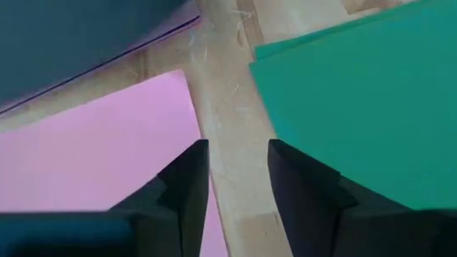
**is the pink sheet at (68, 164) left of the jaws**
Yes.

**is the green sheet at (375, 93) left of the jaws**
No.

**Along the approach vector, what's the offset from the TCP to the pink sheet at (68, 164) in cm?**
10.6 centimetres.

**How far should the end effector advance along its axis to be level with the green sheet at (375, 93) in cm?**
9.7 centimetres.

**In the wrist cam view, is the pink sheet at (68, 164) up or down from where the gripper points, and by how much in cm?**
Down by 7.0 centimetres.

